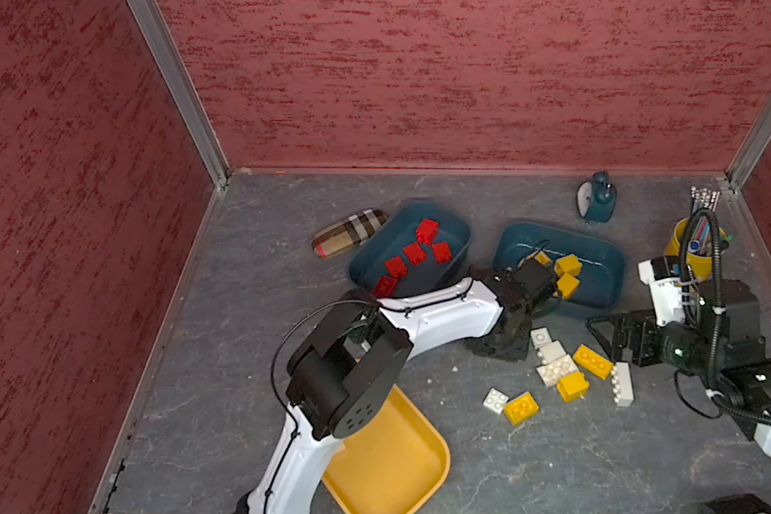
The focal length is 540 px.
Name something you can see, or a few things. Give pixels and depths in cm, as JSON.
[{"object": "yellow lego right flat", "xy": [604, 367], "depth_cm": 94.1}, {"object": "yellow lego", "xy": [574, 386], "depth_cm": 90.1}, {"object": "yellow lego", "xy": [519, 409], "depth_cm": 88.8}, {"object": "white lego", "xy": [621, 379], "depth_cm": 90.5}, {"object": "red lego", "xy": [427, 231], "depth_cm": 111.0}, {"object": "teal white small bottle", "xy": [596, 196], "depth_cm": 110.2}]
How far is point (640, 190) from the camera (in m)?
1.234
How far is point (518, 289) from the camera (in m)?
0.776
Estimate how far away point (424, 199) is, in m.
1.213
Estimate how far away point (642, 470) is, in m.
0.838
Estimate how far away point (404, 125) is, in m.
1.184
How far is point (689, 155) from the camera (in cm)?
125.5
